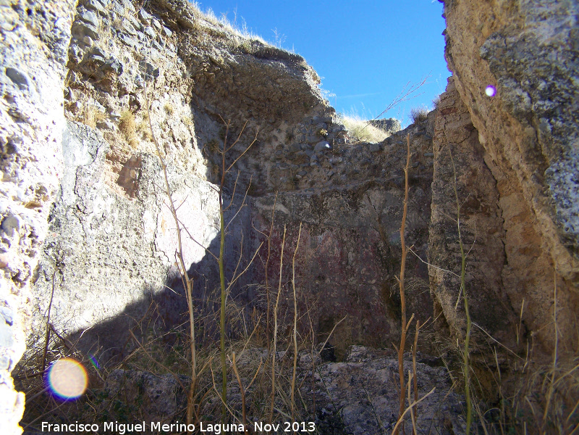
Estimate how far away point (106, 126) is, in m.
3.285
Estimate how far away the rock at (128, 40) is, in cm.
374.6
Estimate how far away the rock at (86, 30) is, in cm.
327.1
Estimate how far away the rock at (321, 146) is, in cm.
504.5
